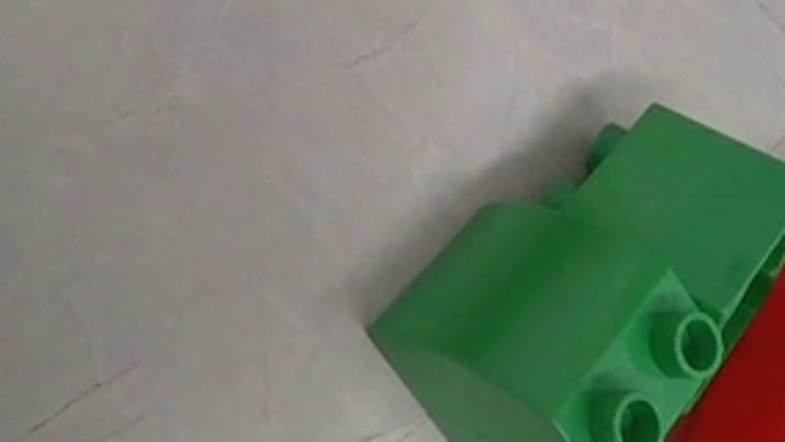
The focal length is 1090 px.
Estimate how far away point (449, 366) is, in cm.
15.3
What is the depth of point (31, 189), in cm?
14.3
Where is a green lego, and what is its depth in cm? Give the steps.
Pixel: (601, 296)
Opposite edges: (513, 203), (704, 386)
Size in pixels = sqrt((704 - 513)^2 + (386 - 203)^2) = 265 px
Actual size ≈ 3.9 cm
Depth = focal length * actual size / size in pixels = 1090 * 3.9 / 265 = 16.0 cm
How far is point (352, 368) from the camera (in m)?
0.162
